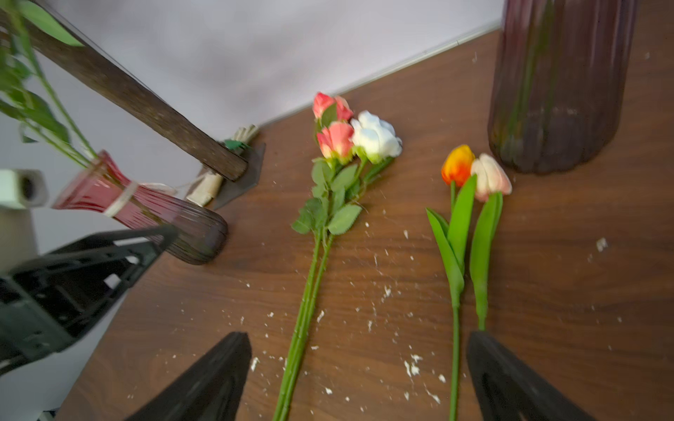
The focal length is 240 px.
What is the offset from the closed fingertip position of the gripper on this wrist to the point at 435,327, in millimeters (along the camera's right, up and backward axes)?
(79, -52, -132)

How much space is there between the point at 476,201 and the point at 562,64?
5.09 inches

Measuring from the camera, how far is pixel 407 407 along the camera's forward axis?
206mm

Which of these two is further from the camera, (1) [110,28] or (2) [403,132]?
(1) [110,28]

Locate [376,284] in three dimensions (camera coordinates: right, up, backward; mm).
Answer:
(35, -79, -277)

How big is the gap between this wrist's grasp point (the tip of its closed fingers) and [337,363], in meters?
0.190

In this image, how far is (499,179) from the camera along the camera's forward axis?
0.769ft

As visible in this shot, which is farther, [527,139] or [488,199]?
[488,199]

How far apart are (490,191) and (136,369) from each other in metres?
0.640

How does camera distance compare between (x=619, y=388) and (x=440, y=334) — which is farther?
(x=440, y=334)

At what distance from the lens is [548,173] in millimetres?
241

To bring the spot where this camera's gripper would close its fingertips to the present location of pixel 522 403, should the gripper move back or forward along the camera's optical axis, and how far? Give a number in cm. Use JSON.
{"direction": "back", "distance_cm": 2.9}

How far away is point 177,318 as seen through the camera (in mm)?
451

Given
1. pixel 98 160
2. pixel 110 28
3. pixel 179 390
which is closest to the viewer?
pixel 179 390

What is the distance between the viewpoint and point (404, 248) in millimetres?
282

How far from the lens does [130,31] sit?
56.3 centimetres

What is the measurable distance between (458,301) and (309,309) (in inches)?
6.95

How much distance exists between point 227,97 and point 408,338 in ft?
2.331

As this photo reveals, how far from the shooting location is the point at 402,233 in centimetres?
29.4

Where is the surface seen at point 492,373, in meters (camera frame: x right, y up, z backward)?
(0.048, -0.050, -0.078)

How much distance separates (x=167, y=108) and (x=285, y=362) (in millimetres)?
500

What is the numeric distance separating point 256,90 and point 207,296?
0.481 metres

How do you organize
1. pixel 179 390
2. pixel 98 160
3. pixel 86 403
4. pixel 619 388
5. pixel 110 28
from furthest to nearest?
1. pixel 110 28
2. pixel 86 403
3. pixel 98 160
4. pixel 619 388
5. pixel 179 390

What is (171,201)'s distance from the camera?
0.438 meters

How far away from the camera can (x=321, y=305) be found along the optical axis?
0.985ft

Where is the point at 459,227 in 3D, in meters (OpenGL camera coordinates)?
(0.114, -0.014, -0.239)

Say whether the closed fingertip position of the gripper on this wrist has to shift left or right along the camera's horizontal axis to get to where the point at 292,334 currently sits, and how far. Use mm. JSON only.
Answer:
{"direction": "left", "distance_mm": 74}
